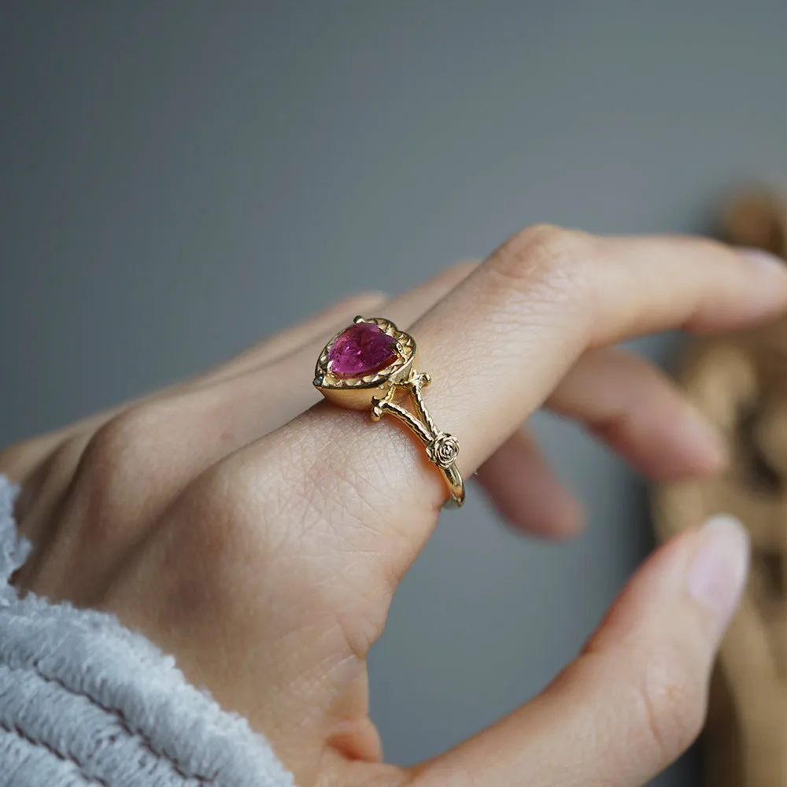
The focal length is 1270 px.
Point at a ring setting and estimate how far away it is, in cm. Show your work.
Pixel: (386, 388)
Opposite edges: (339, 331), (463, 501)
Apparent span = √((463 - 339)² + (501 - 331)²) = 210 px
Actual span ≈ 2.1 cm
Distance = focal length × actual span / apparent span = 1270 × 2.1 / 210 = 12.7 cm
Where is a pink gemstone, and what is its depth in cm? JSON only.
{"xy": [361, 351], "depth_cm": 13.2}
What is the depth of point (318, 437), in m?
0.129
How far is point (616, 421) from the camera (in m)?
0.196
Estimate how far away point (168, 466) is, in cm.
13.9
